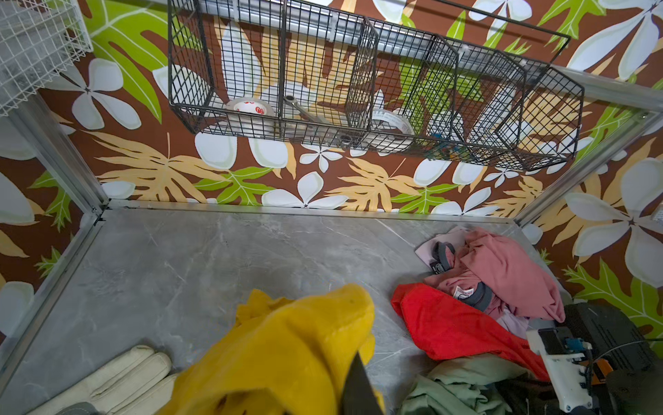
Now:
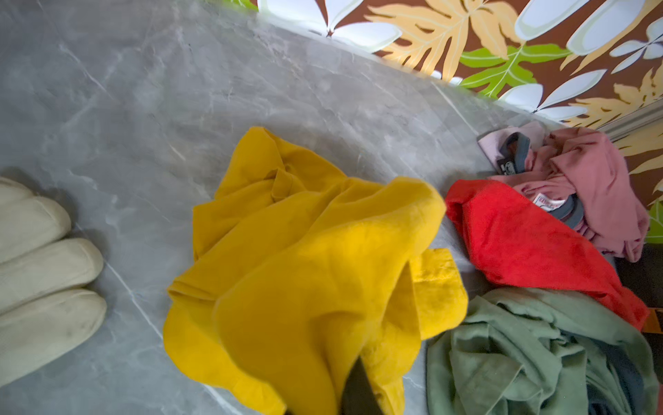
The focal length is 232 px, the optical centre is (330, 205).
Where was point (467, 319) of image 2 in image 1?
[410, 394]
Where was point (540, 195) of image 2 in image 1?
[457, 287]
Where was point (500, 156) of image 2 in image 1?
[433, 259]
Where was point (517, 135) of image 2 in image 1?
[438, 244]
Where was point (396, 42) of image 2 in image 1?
[347, 201]
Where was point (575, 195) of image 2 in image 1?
[482, 283]
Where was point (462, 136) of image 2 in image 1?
[402, 251]
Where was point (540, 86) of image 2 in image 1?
[454, 202]
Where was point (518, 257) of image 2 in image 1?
[439, 339]
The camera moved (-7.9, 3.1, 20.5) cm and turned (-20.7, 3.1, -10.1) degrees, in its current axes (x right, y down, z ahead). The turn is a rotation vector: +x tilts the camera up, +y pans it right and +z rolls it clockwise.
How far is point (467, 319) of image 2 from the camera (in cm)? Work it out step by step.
Same point in image 1: (410, 394)
Lens distortion: small, but non-square pixels can throw off triangulation
Depth: about 25.3 cm
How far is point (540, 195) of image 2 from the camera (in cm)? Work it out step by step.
Same point in image 1: (457, 287)
Lens distortion: small
With the camera's turn undone = (457, 287) rotated by (20.7, -3.1, 10.1) degrees = (425, 217)
Shift in x = 425 - 540 = -115 px
Pixels from centre = 425 - 330 = 95 px
Depth = (focal length * move right - pixels from centre * move ahead) / shift = (232 * (-7.9) - 95 * 20.5) / (-115) = (-1832.8 - 1947.5) / (-115) = -3780.3 / (-115) = 32.9 cm
